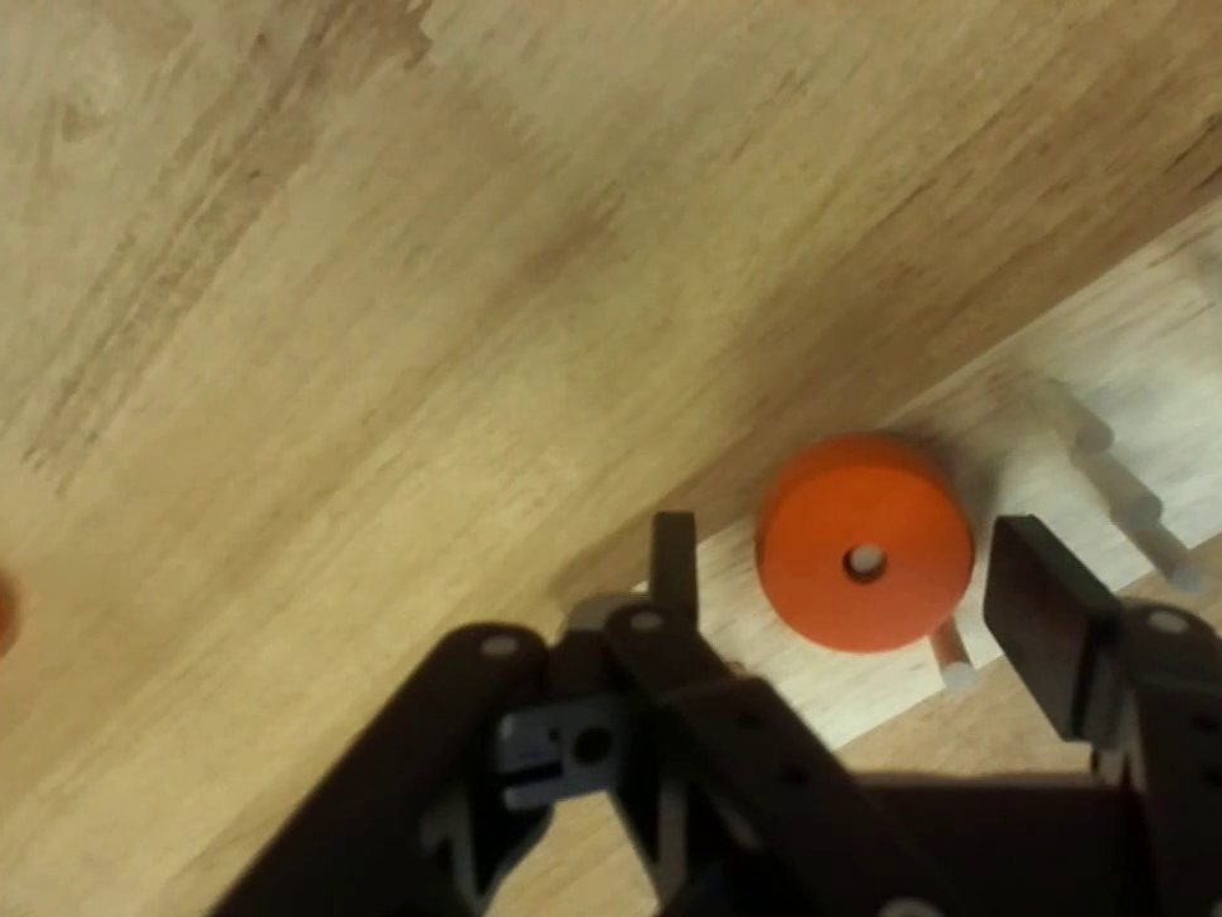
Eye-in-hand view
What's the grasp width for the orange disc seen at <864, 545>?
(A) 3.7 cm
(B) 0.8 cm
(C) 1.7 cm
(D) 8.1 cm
A
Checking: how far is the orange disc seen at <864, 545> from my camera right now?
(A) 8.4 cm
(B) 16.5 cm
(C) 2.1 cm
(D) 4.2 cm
B
